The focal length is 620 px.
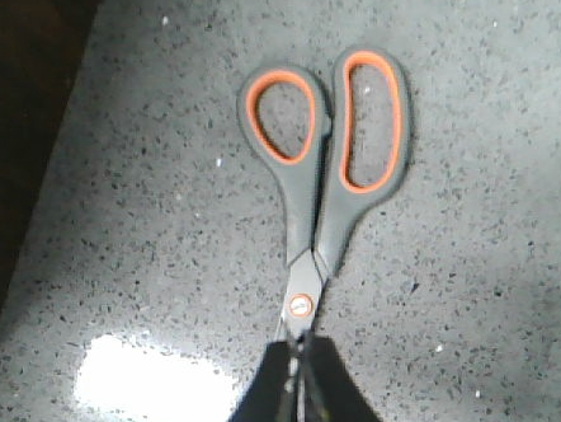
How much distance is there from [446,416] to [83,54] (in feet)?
0.767

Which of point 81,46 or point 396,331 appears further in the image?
point 81,46

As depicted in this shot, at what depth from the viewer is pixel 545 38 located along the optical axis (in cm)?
28.7

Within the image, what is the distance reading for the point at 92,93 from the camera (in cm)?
29.8

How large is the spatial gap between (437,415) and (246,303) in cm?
9.6

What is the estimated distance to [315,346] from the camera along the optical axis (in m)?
0.110

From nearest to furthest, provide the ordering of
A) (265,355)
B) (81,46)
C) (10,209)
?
(265,355)
(10,209)
(81,46)

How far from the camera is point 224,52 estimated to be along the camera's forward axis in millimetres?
297

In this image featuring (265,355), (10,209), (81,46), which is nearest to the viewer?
(265,355)

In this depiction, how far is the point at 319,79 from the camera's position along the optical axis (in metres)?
0.292

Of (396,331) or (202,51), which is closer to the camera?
(396,331)

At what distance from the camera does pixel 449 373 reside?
0.268 metres

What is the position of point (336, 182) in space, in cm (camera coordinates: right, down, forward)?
(2.5, -1.3, 27.6)

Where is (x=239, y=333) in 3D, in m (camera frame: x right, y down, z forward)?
(-0.018, 0.055, 0.278)

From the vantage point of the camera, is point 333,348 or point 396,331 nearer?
point 333,348

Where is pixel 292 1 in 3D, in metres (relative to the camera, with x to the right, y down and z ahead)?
(0.006, -0.100, 0.299)

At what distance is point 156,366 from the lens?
0.278 metres

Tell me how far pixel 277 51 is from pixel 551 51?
0.127m

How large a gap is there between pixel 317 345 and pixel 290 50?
0.687 ft

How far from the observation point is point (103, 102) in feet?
0.974

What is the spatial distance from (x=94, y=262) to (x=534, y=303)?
0.649 feet

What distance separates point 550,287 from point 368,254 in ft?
0.264

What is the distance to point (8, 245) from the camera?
0.911ft
